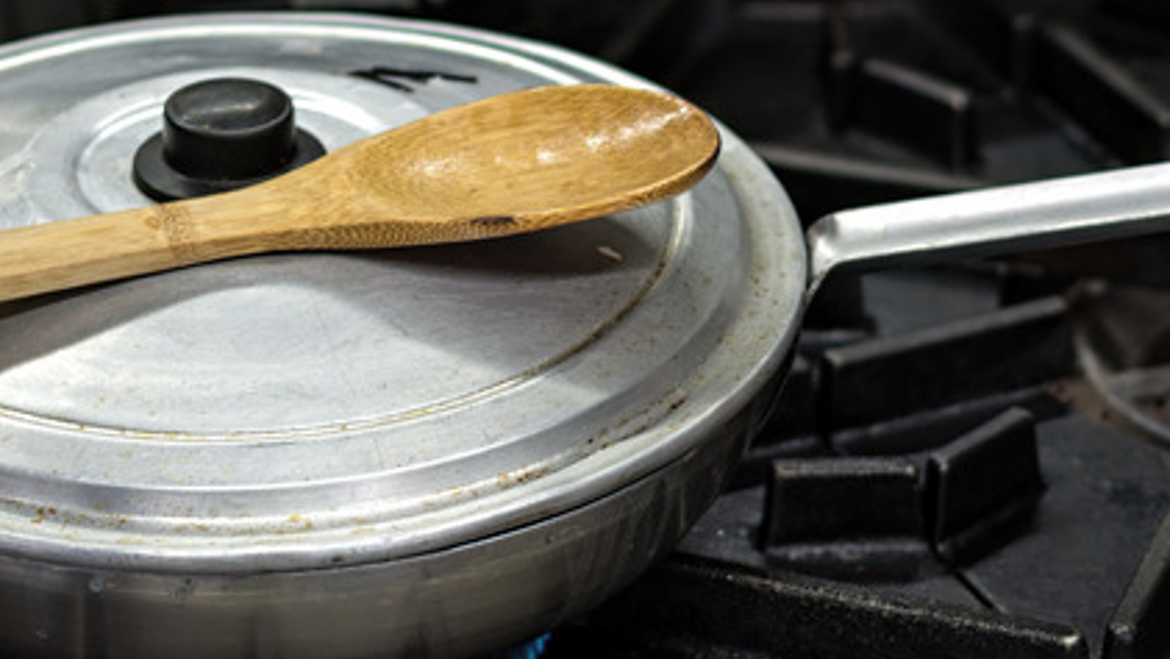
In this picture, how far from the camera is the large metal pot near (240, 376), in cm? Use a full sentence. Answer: From where the picture was taken, the large metal pot near (240, 376) is about 84.6 centimeters away.
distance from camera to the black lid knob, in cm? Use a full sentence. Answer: Judging by eye, the black lid knob is 89.3 centimeters from the camera.
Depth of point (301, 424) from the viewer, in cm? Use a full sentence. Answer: The estimated depth of point (301, 424) from the camera is 83.3 centimeters.
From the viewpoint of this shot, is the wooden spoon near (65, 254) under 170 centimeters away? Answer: yes
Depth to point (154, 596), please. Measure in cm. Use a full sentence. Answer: The range from the camera to point (154, 596) is 81.6 centimeters.
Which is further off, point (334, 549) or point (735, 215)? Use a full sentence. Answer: Ranking point (334, 549) and point (735, 215) by depth, the farther comes out as point (735, 215).
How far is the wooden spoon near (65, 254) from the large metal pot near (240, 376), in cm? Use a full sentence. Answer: Measured in 3D, the distance from the wooden spoon near (65, 254) to the large metal pot near (240, 376) is 5.9 centimeters.
